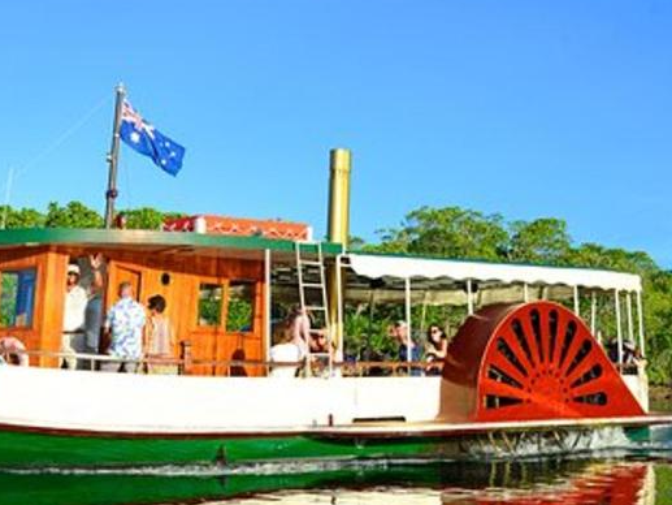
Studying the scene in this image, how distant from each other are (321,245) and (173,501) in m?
4.94

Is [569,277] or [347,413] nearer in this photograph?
[347,413]

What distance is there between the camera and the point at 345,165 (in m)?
21.0

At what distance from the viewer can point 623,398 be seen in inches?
823

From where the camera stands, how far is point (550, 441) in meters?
20.3

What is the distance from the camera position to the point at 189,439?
626 inches

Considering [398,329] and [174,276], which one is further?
[398,329]

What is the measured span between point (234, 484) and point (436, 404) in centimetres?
435

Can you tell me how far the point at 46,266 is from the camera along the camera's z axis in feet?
51.6

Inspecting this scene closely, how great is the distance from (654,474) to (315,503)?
6.57 m

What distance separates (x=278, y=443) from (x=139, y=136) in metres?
5.06

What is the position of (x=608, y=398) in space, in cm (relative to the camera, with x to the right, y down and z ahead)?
(456, 247, 2074)

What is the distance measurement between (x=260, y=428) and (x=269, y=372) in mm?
1156

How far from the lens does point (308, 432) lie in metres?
16.9

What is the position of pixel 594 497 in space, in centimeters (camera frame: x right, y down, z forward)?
(322, 308, 1543)

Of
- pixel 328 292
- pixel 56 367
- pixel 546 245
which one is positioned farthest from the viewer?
pixel 546 245

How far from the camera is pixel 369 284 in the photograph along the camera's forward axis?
21.1 m

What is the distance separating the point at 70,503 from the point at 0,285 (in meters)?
4.00

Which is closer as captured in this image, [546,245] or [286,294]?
[286,294]

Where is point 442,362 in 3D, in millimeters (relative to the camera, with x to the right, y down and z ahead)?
(1694, 1772, 19442)

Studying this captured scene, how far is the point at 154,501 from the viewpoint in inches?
544

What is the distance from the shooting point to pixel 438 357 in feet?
65.6

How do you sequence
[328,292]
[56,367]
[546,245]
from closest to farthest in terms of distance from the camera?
[56,367]
[328,292]
[546,245]
